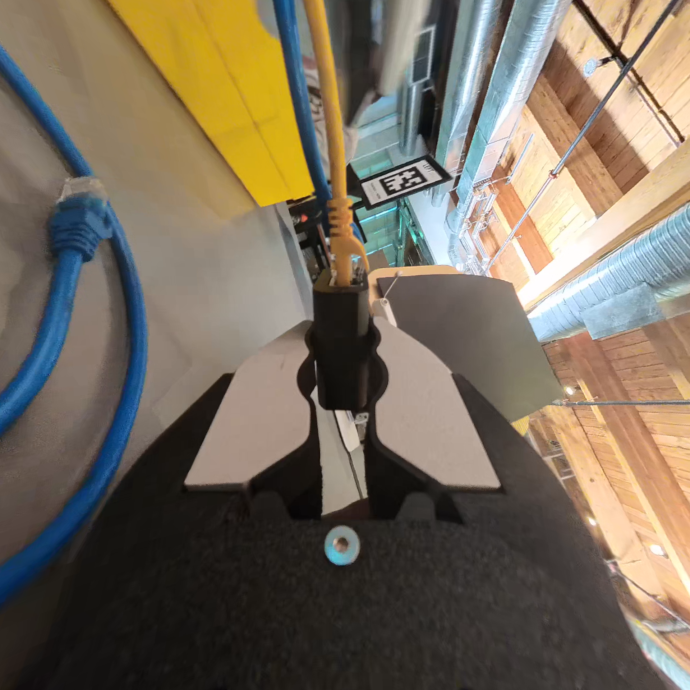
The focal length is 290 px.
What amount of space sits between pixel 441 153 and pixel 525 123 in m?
1.217

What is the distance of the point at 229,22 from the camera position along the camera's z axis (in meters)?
0.212

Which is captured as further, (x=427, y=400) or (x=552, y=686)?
(x=427, y=400)

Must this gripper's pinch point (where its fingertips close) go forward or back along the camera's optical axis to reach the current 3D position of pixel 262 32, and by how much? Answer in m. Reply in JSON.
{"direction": "forward", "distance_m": 0.078}

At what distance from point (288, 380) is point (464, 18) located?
4586 mm

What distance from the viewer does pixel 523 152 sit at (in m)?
3.743

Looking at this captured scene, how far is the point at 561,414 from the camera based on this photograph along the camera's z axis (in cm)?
466.8

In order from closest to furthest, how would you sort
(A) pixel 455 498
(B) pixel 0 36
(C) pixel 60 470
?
(A) pixel 455 498, (C) pixel 60 470, (B) pixel 0 36

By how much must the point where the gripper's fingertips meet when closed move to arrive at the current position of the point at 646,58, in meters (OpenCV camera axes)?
(2.336, -2.209, 2.098)

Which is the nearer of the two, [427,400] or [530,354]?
[427,400]

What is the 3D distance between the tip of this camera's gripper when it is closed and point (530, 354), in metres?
0.616

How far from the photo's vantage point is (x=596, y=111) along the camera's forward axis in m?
2.266

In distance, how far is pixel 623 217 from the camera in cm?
222.4

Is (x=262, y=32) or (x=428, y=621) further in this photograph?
(x=262, y=32)

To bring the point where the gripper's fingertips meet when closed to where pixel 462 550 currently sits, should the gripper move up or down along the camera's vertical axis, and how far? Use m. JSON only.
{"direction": "down", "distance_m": 0.044}

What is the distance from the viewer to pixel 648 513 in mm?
3295

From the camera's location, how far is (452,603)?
0.141 ft

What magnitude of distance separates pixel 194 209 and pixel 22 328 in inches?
6.57

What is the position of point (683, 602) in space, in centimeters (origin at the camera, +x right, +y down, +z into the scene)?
(426.7, 324.8, 365.1)

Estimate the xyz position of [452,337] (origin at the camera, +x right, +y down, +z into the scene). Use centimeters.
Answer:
(18.6, -1.3, 50.3)

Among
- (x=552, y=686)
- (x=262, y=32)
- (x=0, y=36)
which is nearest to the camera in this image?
(x=552, y=686)

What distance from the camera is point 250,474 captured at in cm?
6.4

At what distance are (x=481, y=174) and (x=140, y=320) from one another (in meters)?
4.898

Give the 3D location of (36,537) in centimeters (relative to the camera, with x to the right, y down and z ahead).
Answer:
(-7.5, 4.7, 7.1)

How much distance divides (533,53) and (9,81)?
391.1 centimetres

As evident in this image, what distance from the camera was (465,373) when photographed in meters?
0.482

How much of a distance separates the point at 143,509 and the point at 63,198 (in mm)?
118
